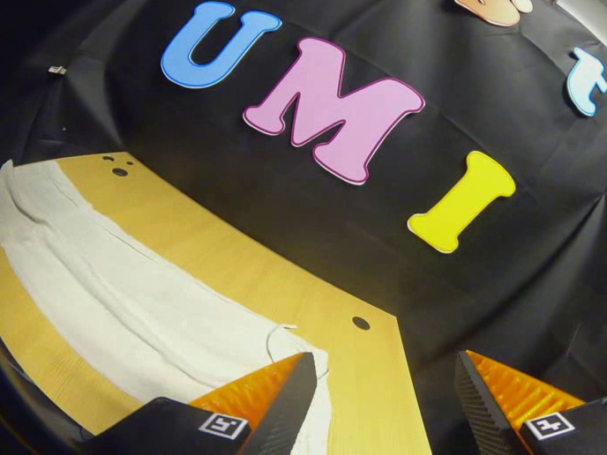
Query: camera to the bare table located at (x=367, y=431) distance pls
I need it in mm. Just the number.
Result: 361
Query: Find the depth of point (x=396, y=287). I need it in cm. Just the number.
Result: 78.4
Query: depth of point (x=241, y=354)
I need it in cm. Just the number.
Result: 44.6
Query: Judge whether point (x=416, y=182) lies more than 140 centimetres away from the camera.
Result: no
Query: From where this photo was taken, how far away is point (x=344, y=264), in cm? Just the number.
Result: 78.6
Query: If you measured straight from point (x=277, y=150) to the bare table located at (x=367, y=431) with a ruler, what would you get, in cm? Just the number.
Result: 69.7
